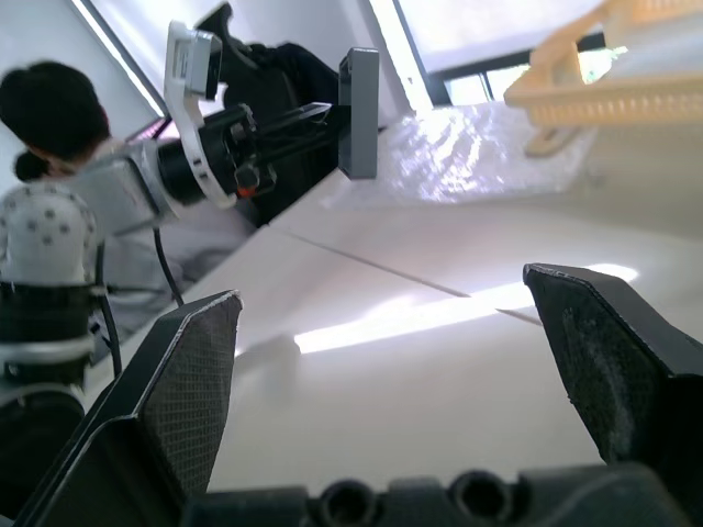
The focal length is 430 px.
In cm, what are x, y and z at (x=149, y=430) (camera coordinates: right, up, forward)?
(-2.9, -2.4, 6.0)

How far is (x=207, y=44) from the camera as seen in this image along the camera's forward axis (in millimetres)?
250

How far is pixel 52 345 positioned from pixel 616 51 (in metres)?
0.626

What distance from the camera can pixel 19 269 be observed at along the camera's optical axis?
26.4 cm

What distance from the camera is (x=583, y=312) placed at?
7.7cm

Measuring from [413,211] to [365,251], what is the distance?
8.3 cm

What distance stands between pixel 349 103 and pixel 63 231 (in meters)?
0.200

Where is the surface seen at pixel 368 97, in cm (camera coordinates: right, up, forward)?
(1.0, 10.3, 27.0)

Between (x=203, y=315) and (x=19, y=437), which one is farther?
(x=19, y=437)

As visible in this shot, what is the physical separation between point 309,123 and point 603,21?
1.456 feet

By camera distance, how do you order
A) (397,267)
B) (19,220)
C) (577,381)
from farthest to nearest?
(397,267)
(19,220)
(577,381)

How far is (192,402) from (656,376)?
71mm

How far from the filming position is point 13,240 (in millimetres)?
261

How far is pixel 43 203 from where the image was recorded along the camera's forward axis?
26.6 cm

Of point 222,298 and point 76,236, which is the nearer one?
point 222,298

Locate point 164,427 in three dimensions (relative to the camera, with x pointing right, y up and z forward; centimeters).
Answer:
(-2.8, -2.5, 6.3)

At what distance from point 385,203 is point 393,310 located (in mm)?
216

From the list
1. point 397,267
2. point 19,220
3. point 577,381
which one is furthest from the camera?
point 397,267

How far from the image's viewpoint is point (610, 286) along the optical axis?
7.5cm

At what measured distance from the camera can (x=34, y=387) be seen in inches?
10.73

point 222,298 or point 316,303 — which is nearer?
point 222,298

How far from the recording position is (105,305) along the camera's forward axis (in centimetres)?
30.9

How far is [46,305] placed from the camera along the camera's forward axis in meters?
0.271
